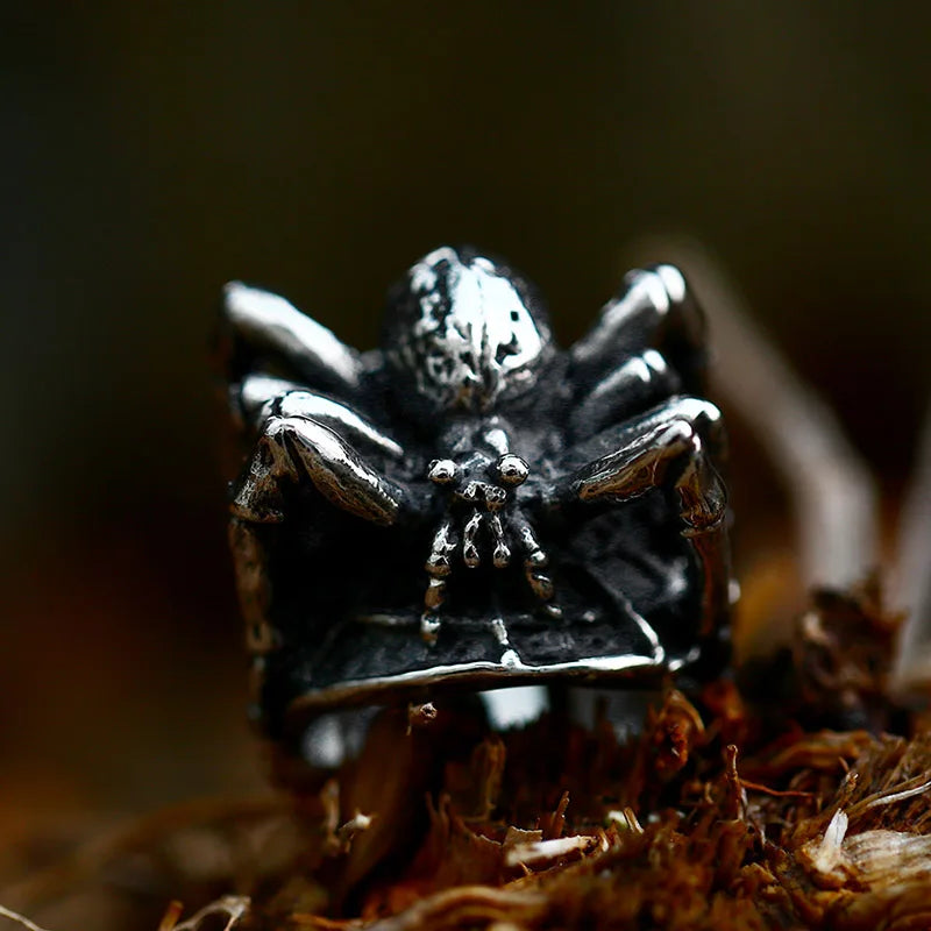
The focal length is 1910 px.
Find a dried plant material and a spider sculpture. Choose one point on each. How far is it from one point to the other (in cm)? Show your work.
Dried plant material: at (547, 851), depth: about 7.4 cm
Spider sculpture: at (475, 492), depth: about 7.8 cm
Offset in the image plane: about 1.4 cm
Depth offset = 7.8 - 7.4 = 0.4 cm
Distance = sqrt(offset in the image plane^2 + depth offset^2) = sqrt(1.4^2 + 0.4^2) = 1.5 cm
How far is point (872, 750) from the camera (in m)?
0.081
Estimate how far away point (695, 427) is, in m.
0.078
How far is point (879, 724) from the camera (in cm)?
8.7
